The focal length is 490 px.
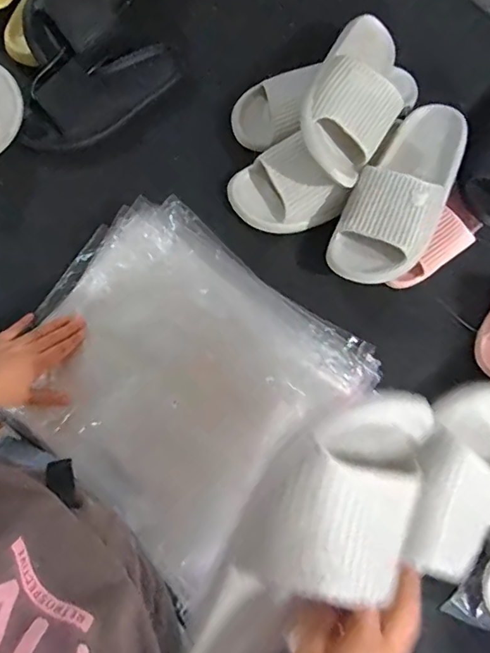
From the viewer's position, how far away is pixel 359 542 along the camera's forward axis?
33.5 cm

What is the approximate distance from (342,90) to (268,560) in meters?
0.525

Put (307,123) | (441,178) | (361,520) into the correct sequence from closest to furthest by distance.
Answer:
(361,520), (307,123), (441,178)

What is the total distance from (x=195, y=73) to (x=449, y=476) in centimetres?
61.4

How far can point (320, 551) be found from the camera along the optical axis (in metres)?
0.321

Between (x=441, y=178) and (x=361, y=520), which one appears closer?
(x=361, y=520)

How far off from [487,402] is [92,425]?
1.384 feet

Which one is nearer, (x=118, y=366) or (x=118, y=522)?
(x=118, y=522)

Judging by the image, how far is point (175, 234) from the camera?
632 mm

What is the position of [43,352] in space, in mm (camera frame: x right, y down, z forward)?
(-249, 32, 581)

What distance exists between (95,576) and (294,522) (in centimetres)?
15.2

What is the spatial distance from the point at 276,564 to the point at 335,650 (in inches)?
2.72

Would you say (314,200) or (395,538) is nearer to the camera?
(395,538)

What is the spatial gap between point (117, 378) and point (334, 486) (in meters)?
0.372

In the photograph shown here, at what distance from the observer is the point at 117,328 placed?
629 mm

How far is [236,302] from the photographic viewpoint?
638 millimetres

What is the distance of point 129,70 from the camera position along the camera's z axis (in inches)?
26.68

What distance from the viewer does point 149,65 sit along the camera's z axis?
68.7 cm

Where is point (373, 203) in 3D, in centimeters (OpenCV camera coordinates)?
(16.2, -16.0, 63.1)

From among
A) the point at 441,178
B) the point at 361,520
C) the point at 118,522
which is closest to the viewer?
the point at 361,520

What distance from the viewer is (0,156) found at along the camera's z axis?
63.3 cm

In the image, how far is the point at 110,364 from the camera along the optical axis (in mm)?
624

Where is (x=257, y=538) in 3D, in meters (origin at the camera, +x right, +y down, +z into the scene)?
(0.007, 0.142, 0.342)
